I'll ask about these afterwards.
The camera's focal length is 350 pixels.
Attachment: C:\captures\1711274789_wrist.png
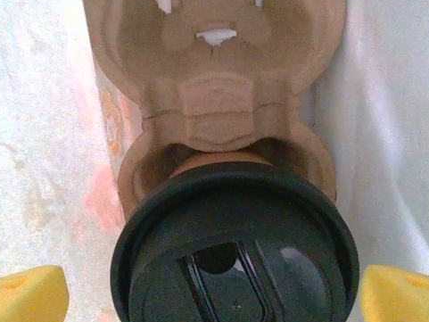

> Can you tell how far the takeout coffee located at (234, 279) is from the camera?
~104 millimetres
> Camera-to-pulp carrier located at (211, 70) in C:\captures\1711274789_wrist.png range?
~148 millimetres
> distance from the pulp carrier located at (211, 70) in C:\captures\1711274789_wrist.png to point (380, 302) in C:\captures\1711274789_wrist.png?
~105 millimetres
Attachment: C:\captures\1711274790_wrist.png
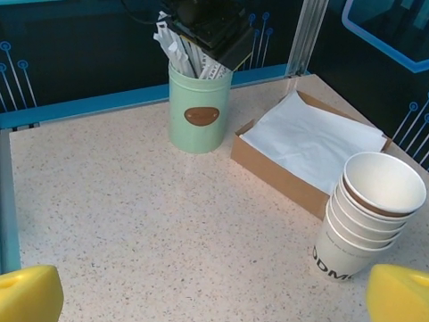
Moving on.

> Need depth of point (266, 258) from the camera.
~503 millimetres
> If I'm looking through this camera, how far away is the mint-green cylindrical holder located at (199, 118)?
~582 millimetres
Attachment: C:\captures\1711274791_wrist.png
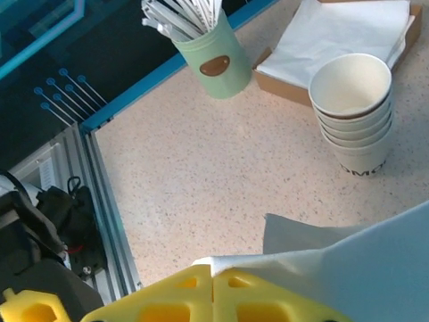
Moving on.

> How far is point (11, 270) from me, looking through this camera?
~135 millimetres
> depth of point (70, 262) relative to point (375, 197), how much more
~156 millimetres
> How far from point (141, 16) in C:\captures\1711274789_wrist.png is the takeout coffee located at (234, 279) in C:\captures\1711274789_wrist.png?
~114 millimetres
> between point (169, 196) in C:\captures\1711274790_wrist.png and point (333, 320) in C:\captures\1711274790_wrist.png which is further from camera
point (169, 196) in C:\captures\1711274790_wrist.png
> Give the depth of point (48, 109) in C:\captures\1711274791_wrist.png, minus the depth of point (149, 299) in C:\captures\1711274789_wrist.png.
719 millimetres
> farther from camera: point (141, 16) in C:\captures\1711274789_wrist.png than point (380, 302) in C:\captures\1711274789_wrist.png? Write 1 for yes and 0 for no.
1
